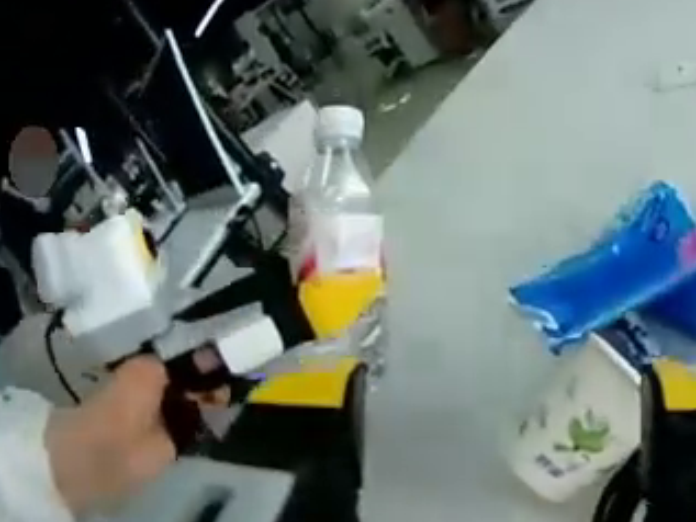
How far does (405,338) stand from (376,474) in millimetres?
141

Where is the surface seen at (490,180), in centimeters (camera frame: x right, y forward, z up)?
(17.0, 52.3, 9.5)

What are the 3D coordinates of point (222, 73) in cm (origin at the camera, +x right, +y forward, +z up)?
(-167.6, 527.1, 218.1)

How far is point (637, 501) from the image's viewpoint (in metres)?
0.19

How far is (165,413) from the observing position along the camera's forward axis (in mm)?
265

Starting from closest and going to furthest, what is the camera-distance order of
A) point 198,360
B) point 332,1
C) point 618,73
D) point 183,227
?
point 198,360 → point 618,73 → point 183,227 → point 332,1

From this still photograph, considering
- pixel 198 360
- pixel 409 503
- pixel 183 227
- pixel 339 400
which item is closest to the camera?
pixel 339 400

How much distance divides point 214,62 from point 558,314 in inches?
229.28

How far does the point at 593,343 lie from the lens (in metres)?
0.21

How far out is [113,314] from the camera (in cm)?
22.8

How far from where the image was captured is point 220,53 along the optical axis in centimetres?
521.0

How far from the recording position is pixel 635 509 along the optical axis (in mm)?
189

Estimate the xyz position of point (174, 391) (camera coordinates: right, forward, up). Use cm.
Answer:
(-10.7, 25.5, -8.0)

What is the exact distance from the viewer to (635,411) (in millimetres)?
184

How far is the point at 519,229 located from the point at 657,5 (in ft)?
1.62

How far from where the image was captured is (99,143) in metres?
4.22

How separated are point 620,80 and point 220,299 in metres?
0.52

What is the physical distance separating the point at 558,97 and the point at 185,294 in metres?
0.53

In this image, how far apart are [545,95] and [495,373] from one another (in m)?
0.44

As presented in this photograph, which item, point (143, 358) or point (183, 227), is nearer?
point (143, 358)

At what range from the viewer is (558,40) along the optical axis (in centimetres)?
68.2

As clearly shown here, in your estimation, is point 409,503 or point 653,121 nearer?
point 409,503

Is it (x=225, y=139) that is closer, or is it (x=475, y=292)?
(x=475, y=292)
